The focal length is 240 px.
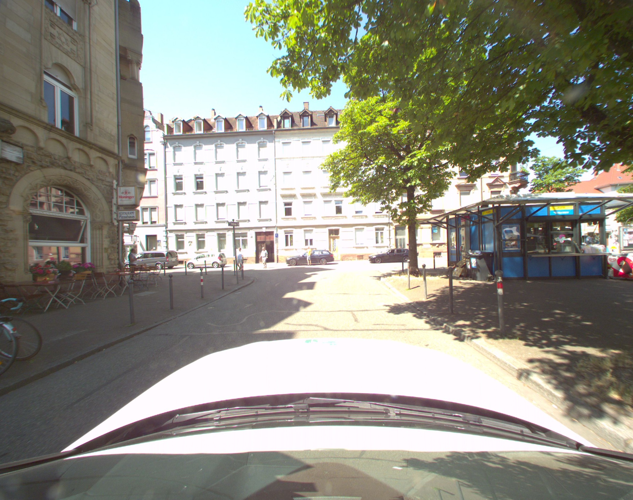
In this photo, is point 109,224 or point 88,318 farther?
point 109,224

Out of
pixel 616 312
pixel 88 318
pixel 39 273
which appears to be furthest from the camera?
pixel 39 273

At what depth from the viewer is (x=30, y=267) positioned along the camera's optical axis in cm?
670

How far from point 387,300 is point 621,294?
569 centimetres

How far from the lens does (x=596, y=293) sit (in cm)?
608

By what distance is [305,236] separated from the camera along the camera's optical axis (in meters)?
28.3

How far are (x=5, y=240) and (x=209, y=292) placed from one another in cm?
525

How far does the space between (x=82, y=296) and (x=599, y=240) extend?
17.9m

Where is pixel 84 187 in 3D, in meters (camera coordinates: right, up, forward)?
(-8.22, 2.08, 8.22)

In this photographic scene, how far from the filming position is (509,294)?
6501mm

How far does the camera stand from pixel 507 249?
8.51 meters

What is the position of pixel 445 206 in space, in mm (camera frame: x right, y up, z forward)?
(14377, 4857, 27426)

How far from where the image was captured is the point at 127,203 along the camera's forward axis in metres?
9.15

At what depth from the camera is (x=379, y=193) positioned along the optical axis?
1252 cm

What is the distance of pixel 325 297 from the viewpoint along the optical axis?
24.8ft

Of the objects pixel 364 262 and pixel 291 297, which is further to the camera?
pixel 364 262

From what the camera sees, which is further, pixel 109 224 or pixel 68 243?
pixel 109 224

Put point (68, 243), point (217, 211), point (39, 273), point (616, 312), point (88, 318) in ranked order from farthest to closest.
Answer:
point (217, 211) > point (68, 243) > point (39, 273) > point (88, 318) > point (616, 312)

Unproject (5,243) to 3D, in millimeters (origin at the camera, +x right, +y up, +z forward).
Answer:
(-8202, 144, 6146)

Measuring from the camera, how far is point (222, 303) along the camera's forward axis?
7303mm

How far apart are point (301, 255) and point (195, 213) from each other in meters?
15.2

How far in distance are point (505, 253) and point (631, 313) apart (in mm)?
4318

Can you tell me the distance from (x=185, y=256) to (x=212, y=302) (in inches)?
974
